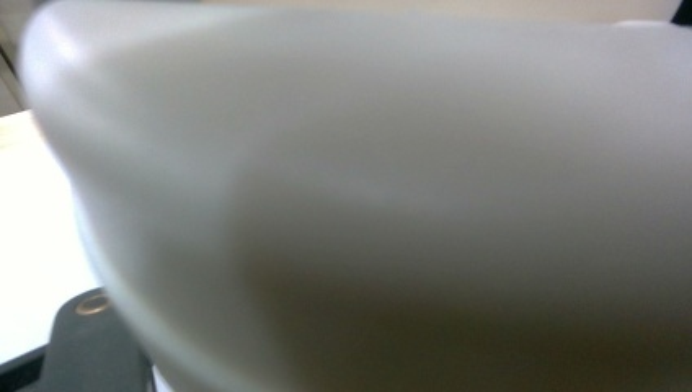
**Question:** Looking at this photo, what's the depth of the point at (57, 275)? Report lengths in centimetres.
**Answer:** Roughly 14.9 centimetres.

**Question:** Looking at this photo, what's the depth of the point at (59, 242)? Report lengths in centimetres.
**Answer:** Roughly 16.4 centimetres.

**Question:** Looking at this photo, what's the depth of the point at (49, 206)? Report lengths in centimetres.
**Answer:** Roughly 18.1 centimetres.

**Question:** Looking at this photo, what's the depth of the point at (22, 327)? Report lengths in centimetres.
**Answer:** Roughly 12.7 centimetres.

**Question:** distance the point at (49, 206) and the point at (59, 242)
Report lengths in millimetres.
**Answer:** Roughly 30 millimetres.

